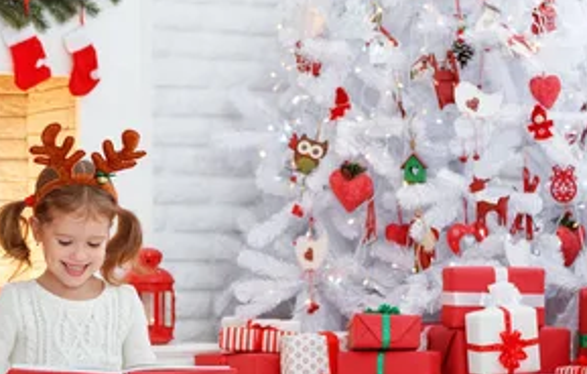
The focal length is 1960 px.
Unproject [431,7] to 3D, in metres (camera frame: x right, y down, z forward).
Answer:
(0.38, -0.49, 5.39)

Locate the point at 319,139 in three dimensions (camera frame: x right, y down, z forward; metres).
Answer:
(0.08, -0.14, 5.64)

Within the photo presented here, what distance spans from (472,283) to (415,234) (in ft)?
1.43

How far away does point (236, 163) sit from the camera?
20.2ft

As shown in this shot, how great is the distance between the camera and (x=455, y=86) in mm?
5337

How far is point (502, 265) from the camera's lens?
533 cm

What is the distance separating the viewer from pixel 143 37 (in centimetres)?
580

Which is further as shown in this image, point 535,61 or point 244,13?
point 244,13

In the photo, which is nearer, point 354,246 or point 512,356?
point 512,356

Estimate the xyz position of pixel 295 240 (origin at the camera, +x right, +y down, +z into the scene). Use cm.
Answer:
(1, 16, 572)

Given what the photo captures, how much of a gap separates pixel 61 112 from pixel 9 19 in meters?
0.41

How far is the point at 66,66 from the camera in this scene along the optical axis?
566 centimetres

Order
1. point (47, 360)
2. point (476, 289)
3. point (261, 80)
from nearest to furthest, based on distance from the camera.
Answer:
point (47, 360), point (476, 289), point (261, 80)

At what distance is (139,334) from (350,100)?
5.15 feet

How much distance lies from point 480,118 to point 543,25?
1.12ft

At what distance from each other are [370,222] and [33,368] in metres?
1.92

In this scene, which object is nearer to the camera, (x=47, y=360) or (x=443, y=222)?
(x=47, y=360)

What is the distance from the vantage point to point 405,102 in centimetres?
545

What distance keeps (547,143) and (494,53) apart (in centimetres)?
29

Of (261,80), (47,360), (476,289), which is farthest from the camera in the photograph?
(261,80)

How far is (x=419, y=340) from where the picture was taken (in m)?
4.84

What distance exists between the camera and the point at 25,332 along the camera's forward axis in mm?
4126

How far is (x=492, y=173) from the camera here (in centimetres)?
528
